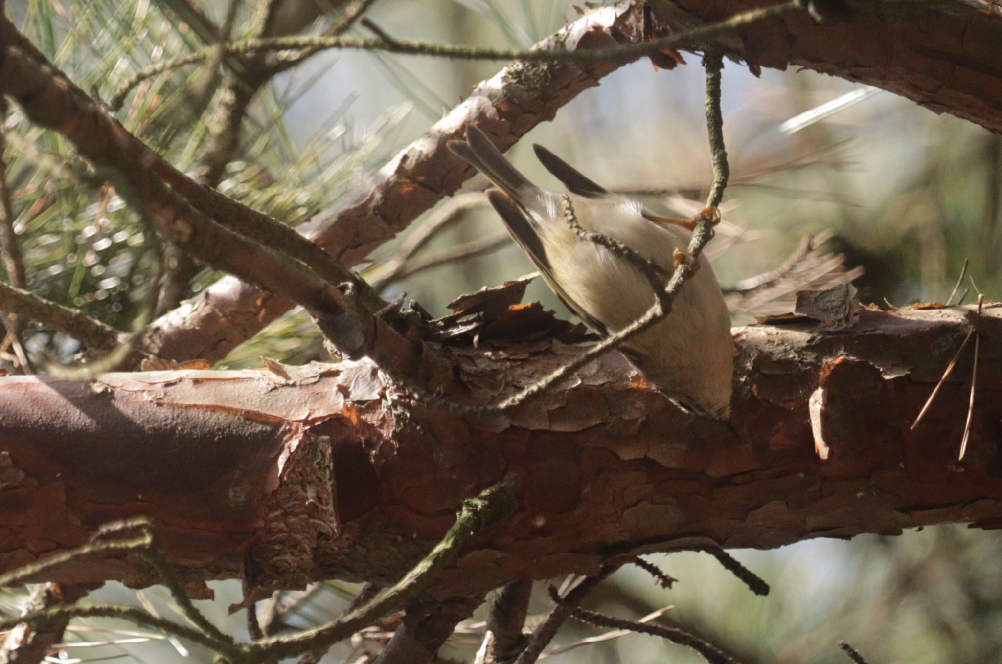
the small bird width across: 1.4 inches
